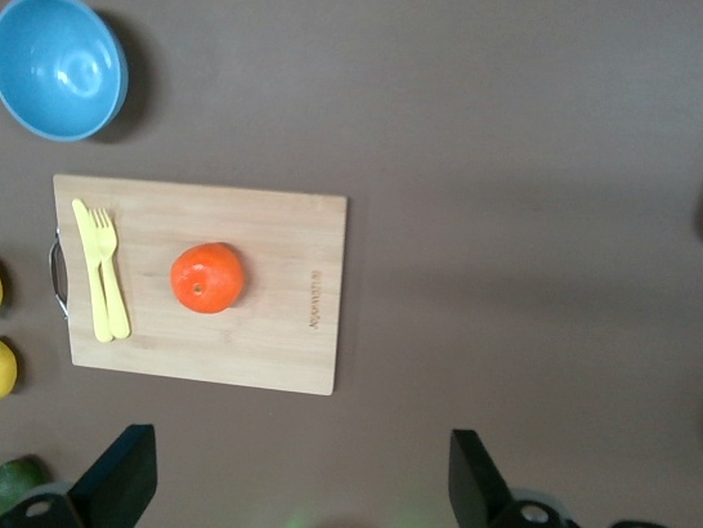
Q: What's the orange's width?
A: 75 millimetres
Q: If I'm looking through this camera, how far away is the orange?
A: 513 millimetres
